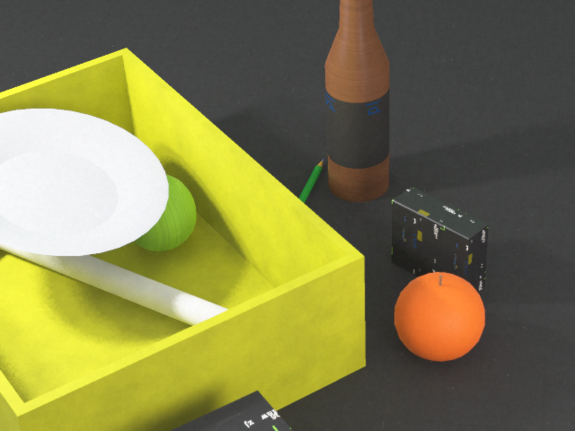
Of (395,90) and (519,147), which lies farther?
(395,90)

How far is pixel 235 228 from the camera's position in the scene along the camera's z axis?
4.233 feet

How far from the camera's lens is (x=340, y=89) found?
129.1cm

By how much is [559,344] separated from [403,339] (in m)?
0.138

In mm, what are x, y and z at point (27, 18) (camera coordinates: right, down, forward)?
(-311, -236, 1680)

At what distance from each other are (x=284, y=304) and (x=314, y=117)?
0.436 meters

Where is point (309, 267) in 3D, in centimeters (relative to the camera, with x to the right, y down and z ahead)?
(1.9, 4.4, 118.4)

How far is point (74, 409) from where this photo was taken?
3.331 ft

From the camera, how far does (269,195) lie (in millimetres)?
1200

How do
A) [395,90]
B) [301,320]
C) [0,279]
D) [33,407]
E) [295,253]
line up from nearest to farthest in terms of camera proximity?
[33,407], [301,320], [295,253], [0,279], [395,90]

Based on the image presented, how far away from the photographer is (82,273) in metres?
1.264

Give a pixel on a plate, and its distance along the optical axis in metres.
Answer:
[75, 183], 1.272 metres

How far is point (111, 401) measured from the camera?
3.391ft

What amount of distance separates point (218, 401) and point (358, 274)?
150 millimetres

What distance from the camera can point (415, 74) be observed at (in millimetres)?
1543

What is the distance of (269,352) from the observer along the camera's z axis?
110.5 cm

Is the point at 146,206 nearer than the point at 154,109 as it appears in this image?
Yes

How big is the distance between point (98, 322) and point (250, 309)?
22.1cm
